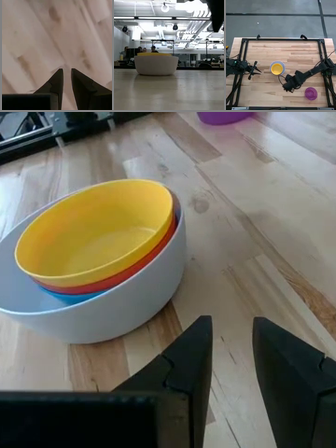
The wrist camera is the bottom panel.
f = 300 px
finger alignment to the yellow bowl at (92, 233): 12.0 cm to the left and 0.1 cm up
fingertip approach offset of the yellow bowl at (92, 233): 18.9 cm
